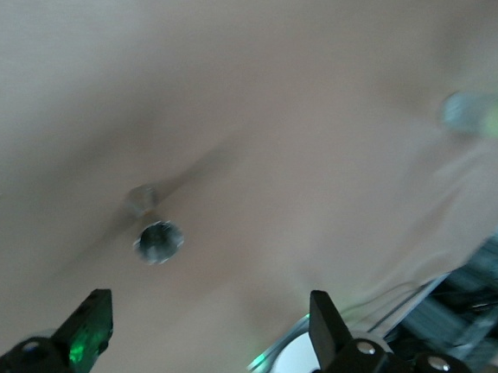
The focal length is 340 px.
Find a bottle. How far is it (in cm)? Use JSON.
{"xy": [473, 114], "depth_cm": 60.7}
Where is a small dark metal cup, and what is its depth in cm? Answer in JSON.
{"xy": [159, 242], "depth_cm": 36.0}
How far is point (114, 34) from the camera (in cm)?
37.5
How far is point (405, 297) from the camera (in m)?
0.80
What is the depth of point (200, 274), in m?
0.53
